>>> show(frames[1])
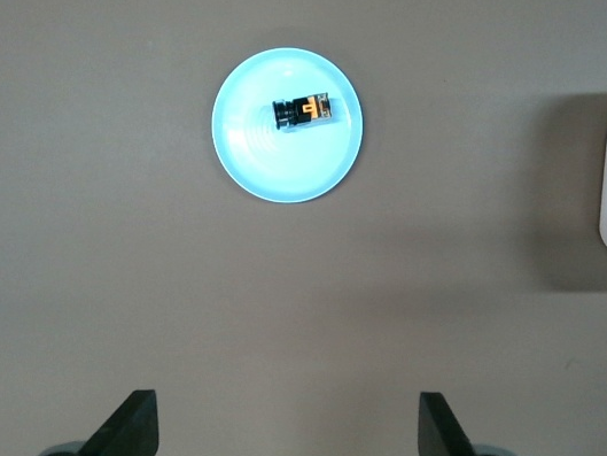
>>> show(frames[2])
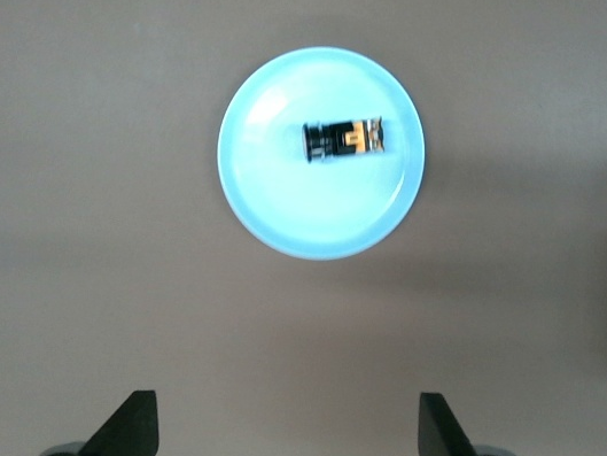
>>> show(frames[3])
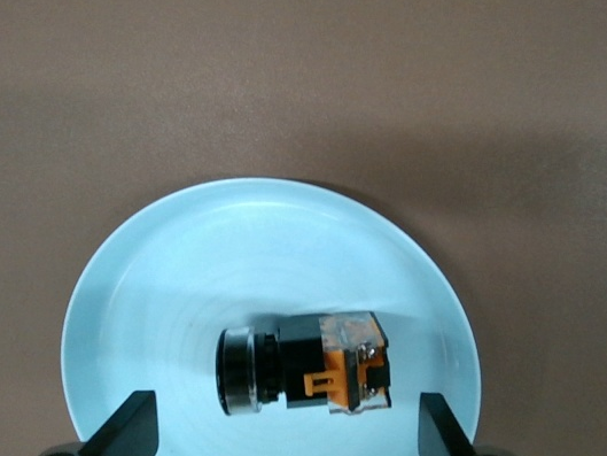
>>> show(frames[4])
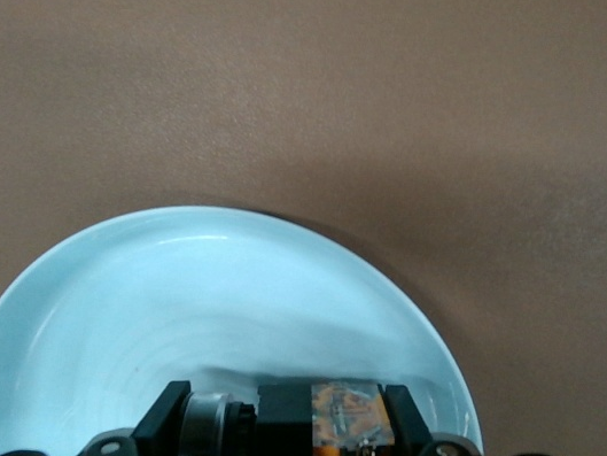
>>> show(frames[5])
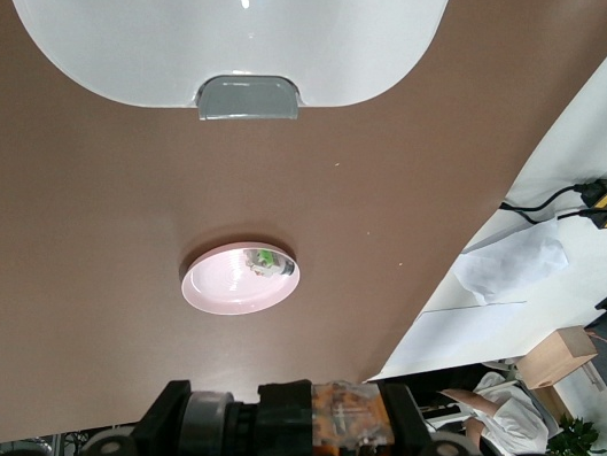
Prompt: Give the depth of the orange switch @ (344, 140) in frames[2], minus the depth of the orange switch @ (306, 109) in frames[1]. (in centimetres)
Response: -15.3 centimeters

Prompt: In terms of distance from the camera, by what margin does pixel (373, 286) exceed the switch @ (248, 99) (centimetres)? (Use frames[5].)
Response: 53.6 centimeters

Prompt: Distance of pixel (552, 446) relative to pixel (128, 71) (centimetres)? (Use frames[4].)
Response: 20.2 centimeters

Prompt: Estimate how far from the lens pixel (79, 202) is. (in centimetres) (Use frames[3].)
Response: 20.8 centimeters

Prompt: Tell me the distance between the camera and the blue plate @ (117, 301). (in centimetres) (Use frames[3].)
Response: 20.3 centimeters

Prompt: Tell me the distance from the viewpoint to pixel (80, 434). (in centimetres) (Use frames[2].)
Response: 49.8 centimeters

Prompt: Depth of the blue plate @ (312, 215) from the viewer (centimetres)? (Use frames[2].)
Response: 42.9 centimeters

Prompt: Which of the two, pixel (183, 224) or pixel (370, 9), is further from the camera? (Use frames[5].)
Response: pixel (183, 224)

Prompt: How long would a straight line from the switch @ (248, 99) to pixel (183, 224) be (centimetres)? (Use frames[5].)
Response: 33.6 centimeters

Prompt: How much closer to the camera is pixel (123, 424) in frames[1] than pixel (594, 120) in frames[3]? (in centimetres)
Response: 4.9 centimeters

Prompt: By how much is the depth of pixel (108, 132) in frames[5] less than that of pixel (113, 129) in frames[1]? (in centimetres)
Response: 11.8 centimeters

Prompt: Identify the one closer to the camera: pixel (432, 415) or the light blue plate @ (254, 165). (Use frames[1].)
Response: pixel (432, 415)

